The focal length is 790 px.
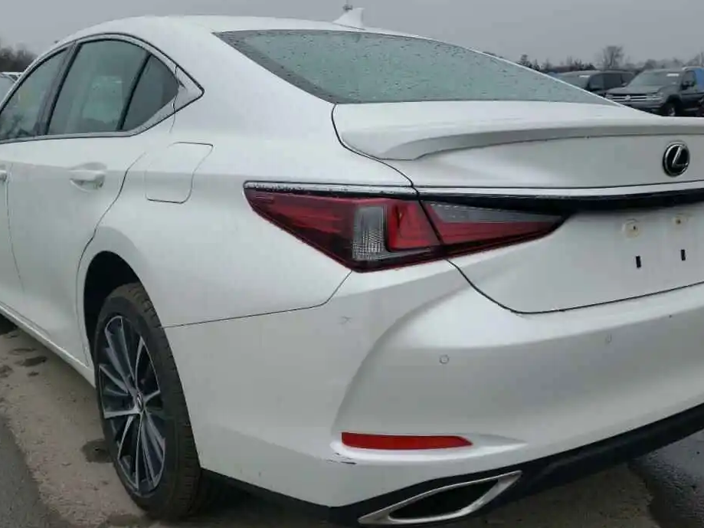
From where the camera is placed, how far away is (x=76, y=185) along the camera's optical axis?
9.06 feet

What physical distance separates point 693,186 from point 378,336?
0.98 metres

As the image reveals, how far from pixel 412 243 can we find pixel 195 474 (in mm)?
1024

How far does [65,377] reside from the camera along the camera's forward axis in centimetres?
384

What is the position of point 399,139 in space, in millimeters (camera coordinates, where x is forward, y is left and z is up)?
(1775, -107, 277)

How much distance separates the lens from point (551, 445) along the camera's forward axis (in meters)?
1.78

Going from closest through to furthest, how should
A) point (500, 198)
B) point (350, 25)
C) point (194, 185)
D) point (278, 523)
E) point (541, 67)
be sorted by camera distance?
point (500, 198) → point (194, 185) → point (278, 523) → point (350, 25) → point (541, 67)

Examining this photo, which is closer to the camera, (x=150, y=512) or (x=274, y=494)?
(x=274, y=494)

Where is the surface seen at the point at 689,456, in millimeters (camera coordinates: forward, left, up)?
(2940, -1271, -724)

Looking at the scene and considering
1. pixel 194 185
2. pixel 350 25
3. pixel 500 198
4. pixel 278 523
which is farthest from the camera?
pixel 350 25

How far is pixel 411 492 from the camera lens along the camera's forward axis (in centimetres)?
175

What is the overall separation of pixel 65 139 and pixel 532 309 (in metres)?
2.09

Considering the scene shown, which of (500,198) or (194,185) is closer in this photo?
(500,198)

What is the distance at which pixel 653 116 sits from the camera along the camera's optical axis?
2139mm

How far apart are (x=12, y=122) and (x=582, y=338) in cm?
305

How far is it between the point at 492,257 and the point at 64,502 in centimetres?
180

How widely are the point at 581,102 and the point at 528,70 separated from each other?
54 cm

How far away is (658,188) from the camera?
1956mm

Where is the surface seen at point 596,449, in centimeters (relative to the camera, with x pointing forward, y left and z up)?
(186, -58, -44)

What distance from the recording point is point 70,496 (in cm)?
273

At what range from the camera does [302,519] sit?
2.54 metres

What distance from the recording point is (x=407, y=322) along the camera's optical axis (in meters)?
1.68

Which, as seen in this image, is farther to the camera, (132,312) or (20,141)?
(20,141)
